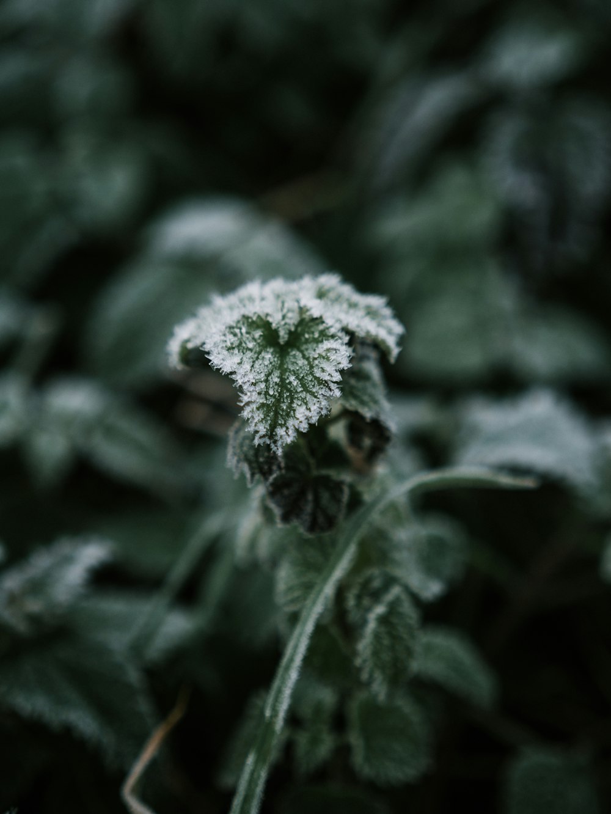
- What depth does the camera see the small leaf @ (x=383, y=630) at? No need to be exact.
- 17 cm
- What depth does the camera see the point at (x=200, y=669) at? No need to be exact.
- 23 cm
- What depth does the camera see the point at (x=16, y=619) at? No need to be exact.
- 20 cm
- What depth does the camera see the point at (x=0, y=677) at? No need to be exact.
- 19 cm
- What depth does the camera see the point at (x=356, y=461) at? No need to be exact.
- 18 cm
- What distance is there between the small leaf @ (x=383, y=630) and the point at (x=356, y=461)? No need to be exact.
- 3 cm
